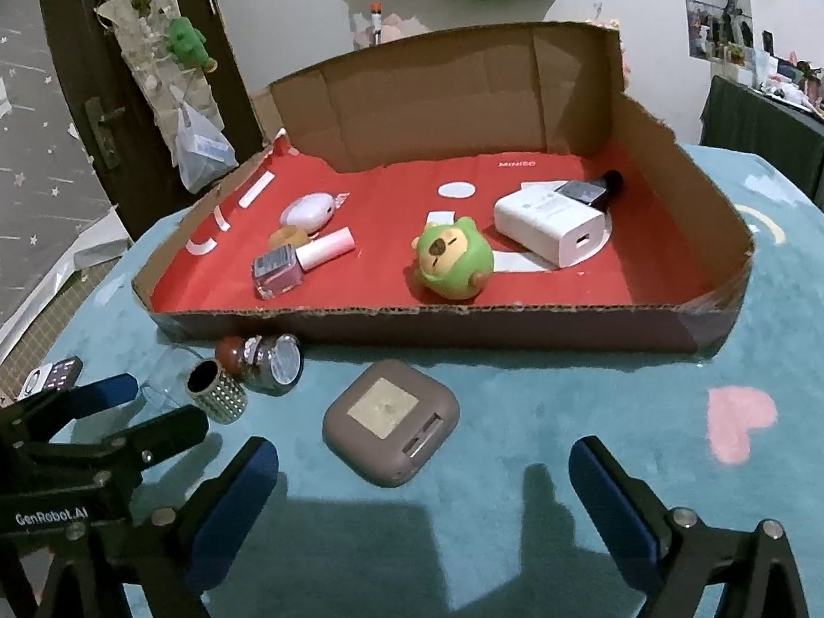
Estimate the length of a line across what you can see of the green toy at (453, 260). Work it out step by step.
Actual span ≈ 4.0 cm
Opposite edges: (418, 268), (492, 252)
Span in pixels = sqrt((492 - 418)^2 + (268 - 252)^2) = 76 px
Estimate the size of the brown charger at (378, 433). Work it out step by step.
Actual span ≈ 4.9 cm
Opposite edges: (350, 465), (429, 377)
Span in pixels = sqrt((429 - 350)^2 + (465 - 377)^2) = 118 px
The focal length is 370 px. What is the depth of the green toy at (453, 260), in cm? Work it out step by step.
Depth = focal length * actual span / span in pixels = 370 * 4.0 / 76 = 19.5 cm
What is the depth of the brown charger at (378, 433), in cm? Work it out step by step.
Depth = focal length * actual span / span in pixels = 370 * 4.9 / 118 = 15.4 cm
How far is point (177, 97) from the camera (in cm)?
83.4
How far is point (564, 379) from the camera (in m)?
0.158
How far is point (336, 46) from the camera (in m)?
1.027
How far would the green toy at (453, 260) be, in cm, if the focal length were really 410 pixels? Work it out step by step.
Depth = focal length * actual span / span in pixels = 410 * 4.0 / 76 = 21.6 cm
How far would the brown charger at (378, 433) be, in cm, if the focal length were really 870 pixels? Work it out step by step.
Depth = focal length * actual span / span in pixels = 870 * 4.9 / 118 = 36.1 cm
